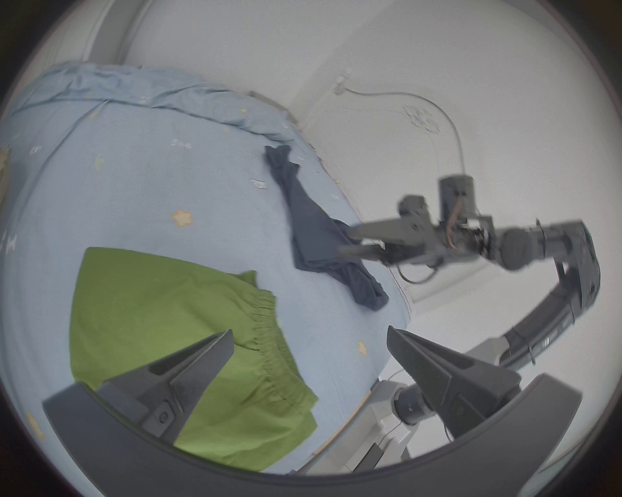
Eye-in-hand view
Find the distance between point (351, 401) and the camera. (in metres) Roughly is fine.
0.25 metres
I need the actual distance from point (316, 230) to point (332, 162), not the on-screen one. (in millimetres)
712 millimetres
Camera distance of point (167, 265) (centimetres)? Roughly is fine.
16 centimetres
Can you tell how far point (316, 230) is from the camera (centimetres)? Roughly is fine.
41 centimetres
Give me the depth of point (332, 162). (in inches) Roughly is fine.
37 inches
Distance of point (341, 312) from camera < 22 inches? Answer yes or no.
Yes
